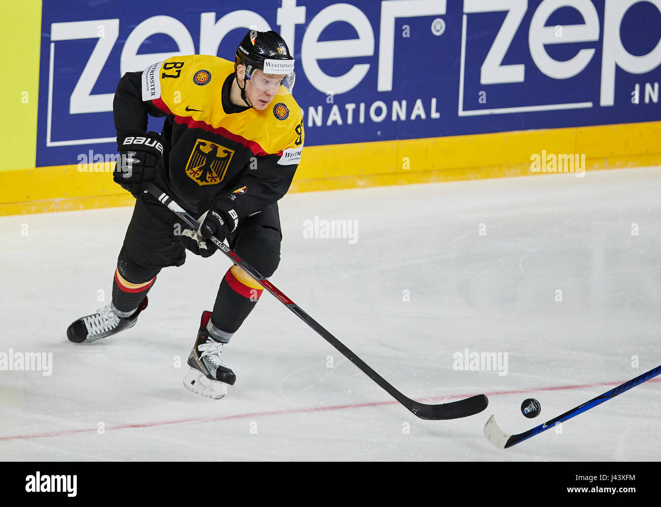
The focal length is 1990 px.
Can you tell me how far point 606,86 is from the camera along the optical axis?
13.9 metres

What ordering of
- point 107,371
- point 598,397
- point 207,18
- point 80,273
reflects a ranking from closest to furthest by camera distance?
point 598,397 → point 107,371 → point 80,273 → point 207,18

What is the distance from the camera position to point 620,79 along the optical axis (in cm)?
1398

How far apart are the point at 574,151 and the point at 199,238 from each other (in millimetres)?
7544

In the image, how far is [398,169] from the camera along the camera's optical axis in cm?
1297

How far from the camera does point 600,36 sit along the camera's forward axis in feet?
44.8

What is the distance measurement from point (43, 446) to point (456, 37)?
735 centimetres

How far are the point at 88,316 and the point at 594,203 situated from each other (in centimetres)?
525

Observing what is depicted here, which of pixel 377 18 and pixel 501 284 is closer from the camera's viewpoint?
pixel 501 284

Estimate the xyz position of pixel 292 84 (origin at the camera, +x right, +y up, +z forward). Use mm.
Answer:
(-132, 582, 6859)

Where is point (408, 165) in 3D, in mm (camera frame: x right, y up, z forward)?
(507, 578, 12992)

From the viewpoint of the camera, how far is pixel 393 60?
12.6 metres

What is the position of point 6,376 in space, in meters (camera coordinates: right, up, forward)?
(-1.16, -0.44, 7.10)

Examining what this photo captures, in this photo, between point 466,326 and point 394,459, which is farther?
point 466,326

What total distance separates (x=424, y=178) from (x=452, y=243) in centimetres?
243

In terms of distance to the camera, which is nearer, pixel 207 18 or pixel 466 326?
pixel 466 326

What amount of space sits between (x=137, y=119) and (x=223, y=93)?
0.38 m

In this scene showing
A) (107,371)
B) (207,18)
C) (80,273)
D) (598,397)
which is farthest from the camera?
(207,18)

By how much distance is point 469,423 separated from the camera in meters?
6.62

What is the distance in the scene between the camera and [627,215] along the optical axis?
38.6 ft

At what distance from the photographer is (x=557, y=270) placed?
997cm

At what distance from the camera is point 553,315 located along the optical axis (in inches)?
346
